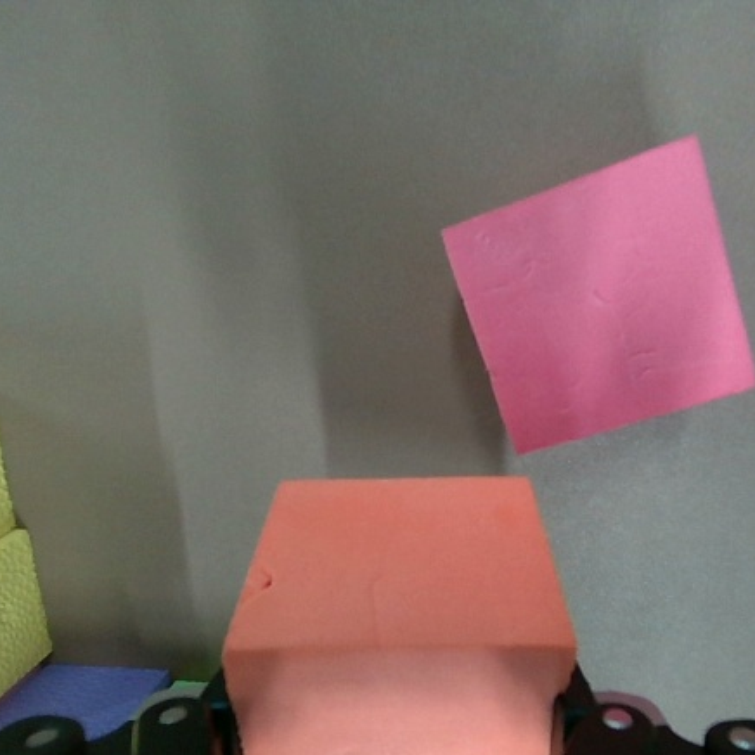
Query: To avoid crossing, the arm entering from the image's left edge should take which object, the orange block @ (392, 650) or the red block @ (600, 293)?
a) the red block b) the orange block
Result: b
Query: If the red block @ (600, 293) and the orange block @ (392, 650) traded places in a tray, with the orange block @ (392, 650) moving to where the red block @ (600, 293) is, which way in the image would the orange block @ (392, 650) move, right or left?
a) left b) right
Result: b
